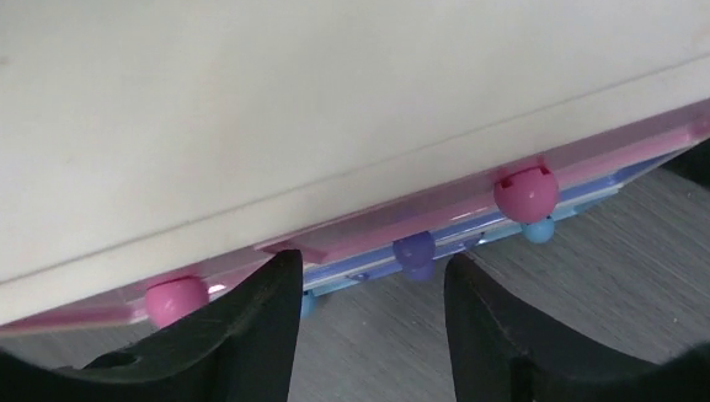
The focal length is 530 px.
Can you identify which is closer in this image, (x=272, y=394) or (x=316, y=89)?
(x=272, y=394)

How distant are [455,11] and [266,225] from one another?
72 millimetres

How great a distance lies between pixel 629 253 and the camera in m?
0.339

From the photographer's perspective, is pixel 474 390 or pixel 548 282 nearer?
pixel 474 390

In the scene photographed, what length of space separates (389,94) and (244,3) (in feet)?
0.152

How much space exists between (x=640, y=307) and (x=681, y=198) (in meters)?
0.078

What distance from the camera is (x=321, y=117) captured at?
13.3 cm

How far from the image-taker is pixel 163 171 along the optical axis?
13.5 cm

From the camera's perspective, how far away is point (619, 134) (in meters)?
0.133

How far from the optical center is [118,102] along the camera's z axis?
0.140 m

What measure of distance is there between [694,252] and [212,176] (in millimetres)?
328

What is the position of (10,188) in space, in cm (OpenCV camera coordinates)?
(-8.8, -0.3, 14.0)

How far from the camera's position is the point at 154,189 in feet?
0.440

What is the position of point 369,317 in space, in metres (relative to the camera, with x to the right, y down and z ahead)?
(0.010, 0.078, 0.355)

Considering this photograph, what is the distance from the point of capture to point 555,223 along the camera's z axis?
34.9 centimetres

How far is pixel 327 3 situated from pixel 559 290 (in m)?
0.270

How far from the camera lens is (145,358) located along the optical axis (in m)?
0.077

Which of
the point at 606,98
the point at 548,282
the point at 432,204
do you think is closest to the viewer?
the point at 606,98

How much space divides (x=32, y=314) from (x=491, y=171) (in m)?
0.117

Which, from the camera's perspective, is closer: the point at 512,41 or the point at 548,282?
the point at 512,41

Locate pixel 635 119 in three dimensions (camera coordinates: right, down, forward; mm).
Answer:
(67, -19, 123)

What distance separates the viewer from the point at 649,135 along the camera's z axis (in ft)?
0.489

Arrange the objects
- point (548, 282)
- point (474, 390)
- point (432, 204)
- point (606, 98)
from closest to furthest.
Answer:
point (474, 390) → point (606, 98) → point (432, 204) → point (548, 282)
